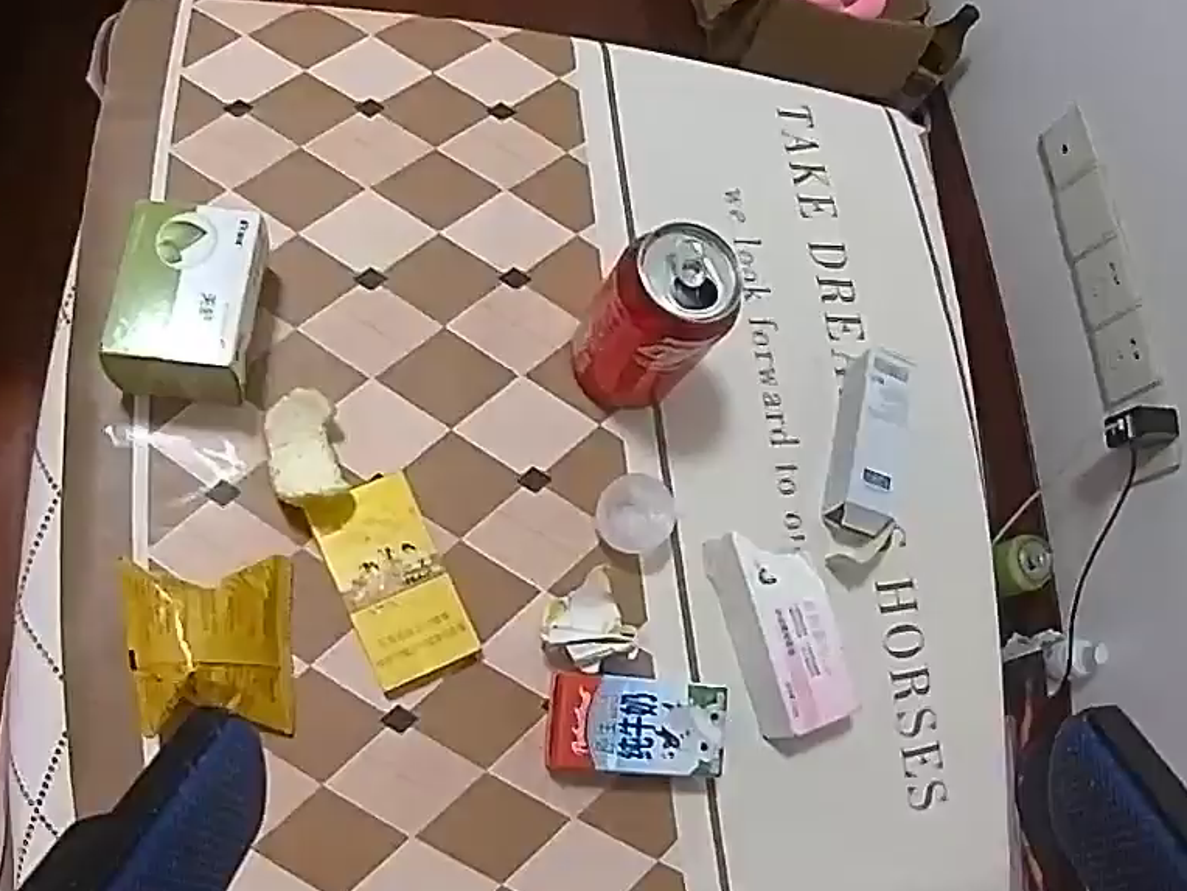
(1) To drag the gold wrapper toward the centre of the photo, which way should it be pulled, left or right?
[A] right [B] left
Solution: A
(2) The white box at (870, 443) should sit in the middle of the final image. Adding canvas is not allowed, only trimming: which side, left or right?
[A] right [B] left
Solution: B
